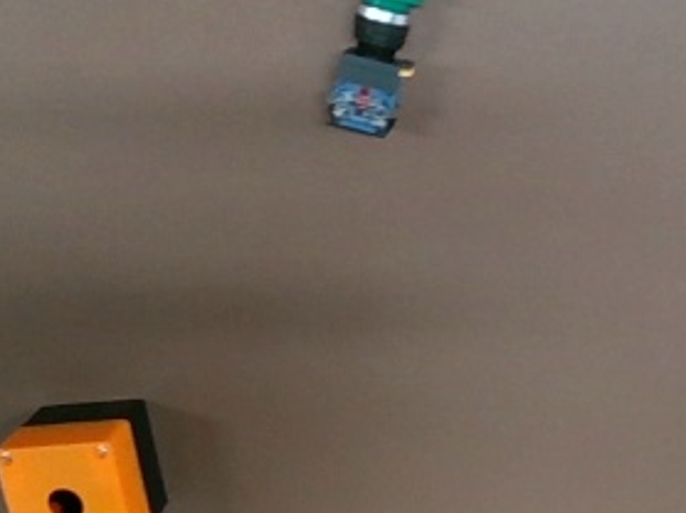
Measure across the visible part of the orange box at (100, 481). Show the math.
True size ~ 9.0 cm
Edges: (3, 492), (158, 476)
Size in the image = sqrt((158 - 3)**2 + (492 - 476)**2) = 156 px
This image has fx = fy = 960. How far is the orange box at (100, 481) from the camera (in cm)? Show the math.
Depth = focal length * true size / size in the image = 960 * 9.0 / 156 = 55.4 cm
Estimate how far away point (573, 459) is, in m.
0.608
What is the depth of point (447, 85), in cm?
53.3
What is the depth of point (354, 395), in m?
0.600
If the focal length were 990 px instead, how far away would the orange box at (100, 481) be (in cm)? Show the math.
Depth = focal length * true size / size in the image = 990 * 9.0 / 156 = 57.1 cm
